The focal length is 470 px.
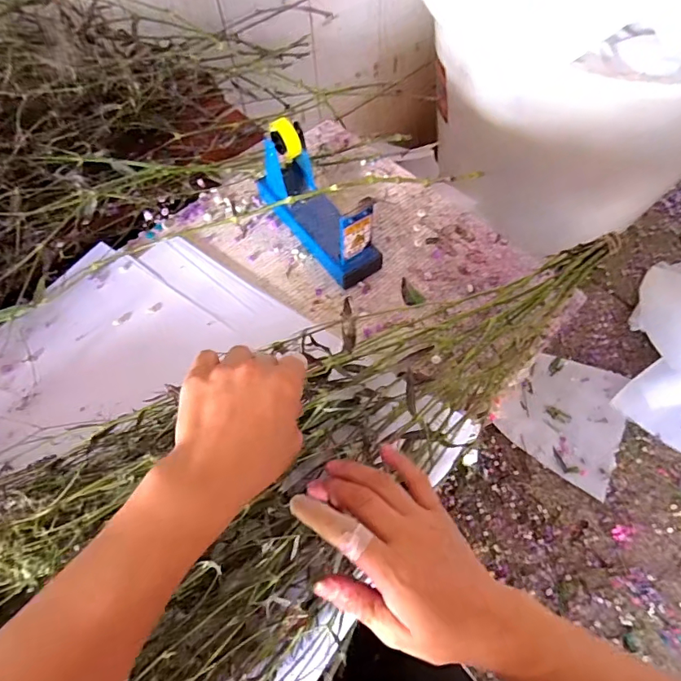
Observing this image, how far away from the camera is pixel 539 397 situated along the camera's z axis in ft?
3.828

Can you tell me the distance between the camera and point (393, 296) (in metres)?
0.584

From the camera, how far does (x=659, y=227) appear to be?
4.869ft

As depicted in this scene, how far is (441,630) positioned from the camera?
0.299 m

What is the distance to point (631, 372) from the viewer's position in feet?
4.076

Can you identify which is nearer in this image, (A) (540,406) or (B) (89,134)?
(B) (89,134)

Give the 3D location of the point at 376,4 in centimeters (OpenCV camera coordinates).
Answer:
(8.6, -80.1, 112.3)

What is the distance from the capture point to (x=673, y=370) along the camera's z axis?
44.23 inches

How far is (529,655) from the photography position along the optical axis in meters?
0.301

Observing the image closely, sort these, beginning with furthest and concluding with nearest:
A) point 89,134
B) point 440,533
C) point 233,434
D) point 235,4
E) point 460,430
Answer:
point 235,4 → point 89,134 → point 460,430 → point 440,533 → point 233,434

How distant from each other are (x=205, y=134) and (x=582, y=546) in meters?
1.084

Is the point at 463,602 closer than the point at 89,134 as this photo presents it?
Yes

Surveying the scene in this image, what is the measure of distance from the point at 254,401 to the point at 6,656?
0.169 m

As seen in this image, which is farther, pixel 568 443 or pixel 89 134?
pixel 568 443

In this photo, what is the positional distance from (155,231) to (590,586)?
1.065 m

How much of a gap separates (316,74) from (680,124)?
79.8cm

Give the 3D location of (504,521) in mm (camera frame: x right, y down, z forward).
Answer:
(362, 400, 1039)

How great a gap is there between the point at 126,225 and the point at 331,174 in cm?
29.8

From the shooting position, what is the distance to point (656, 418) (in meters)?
1.136

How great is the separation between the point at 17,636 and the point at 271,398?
0.172 metres

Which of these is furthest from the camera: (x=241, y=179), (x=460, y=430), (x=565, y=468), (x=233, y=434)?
(x=565, y=468)

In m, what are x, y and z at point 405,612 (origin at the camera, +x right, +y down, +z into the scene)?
(0.041, 0.174, 0.301)

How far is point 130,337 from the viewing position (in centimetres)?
56.2
